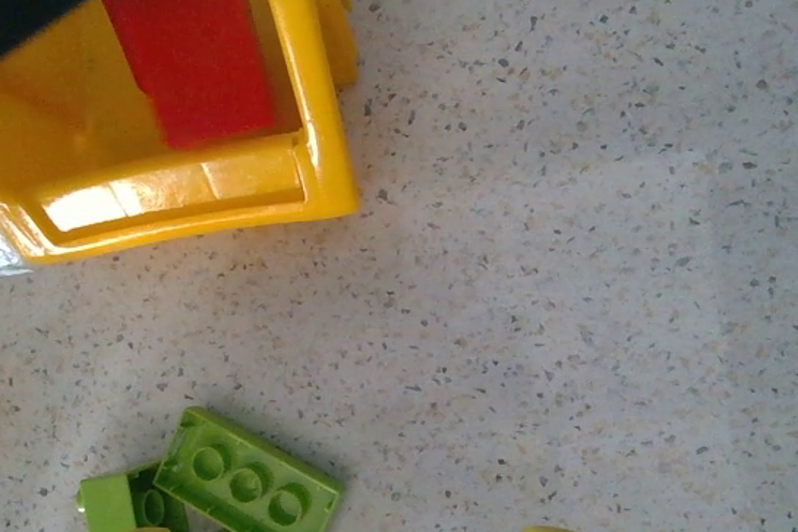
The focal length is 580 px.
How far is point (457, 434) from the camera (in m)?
0.195
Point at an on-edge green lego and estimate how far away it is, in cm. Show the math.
Pixel: (267, 496)
Edge pixels: (171, 445), (324, 528)
Apparent size = √((324 − 171)² + (528 − 445)²) = 174 px
True size ≈ 6.3 cm
Depth = focal length × true size / apparent size = 580 × 6.3 / 174 = 21.0 cm
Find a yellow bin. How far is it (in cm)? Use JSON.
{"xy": [49, 139], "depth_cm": 20.2}
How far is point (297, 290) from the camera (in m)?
0.209
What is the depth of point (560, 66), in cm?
18.8
